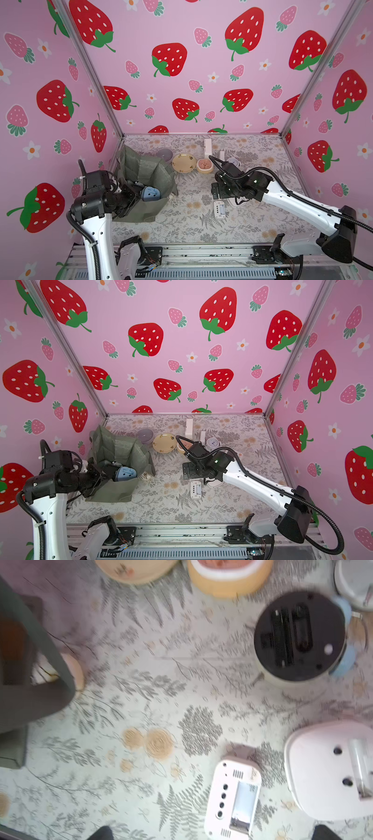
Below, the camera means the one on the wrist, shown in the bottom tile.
Input: Work out how the tool tip must move in its own frame to touch the pink-filled bowl @ (228, 569). Use a full sentence.
Output: My fingers reach the pink-filled bowl @ (228, 569) once I move 15 millimetres to the right, 129 millimetres up and 217 millimetres forward.
Input: How much do the fingers need to go left or right to get in line with the square white clock @ (335, 770)? Use a full sentence.
Output: The TCP must translate sideways to align with the square white clock @ (335, 770), by 122 millimetres to the right.
Input: Advance the TCP 60 millimetres along its approach direction: would it remain short of the black-backed clock @ (298, 639)? (Y/N)
Output: Y
Input: If the hand keeps moving straight where it points, how far until the fingertips are level with the square white clock @ (335, 770)? Use a full sentence.
Output: Counting only the direction the gripper points, the square white clock @ (335, 770) is ahead of the jaw tips by 104 millimetres.
Input: What's the spacing between the jaw tips and the slim white clock @ (233, 803)? Reply in plain English.
Output: Straight-line range from the fingertips to the slim white clock @ (233, 803): 147 millimetres.
Input: My fingers vs the black-backed clock @ (298, 639): how far apart, left to right? Use a full sentence.
Output: Seen from the wrist camera, the black-backed clock @ (298, 639) is offset from the fingertips by 82 millimetres to the right.
Input: My hand camera: how far up or down to the black-backed clock @ (298, 639) from my aim? Use a full sentence.
Output: Relative to where the jaws point in the wrist view, the black-backed clock @ (298, 639) is 67 millimetres up.
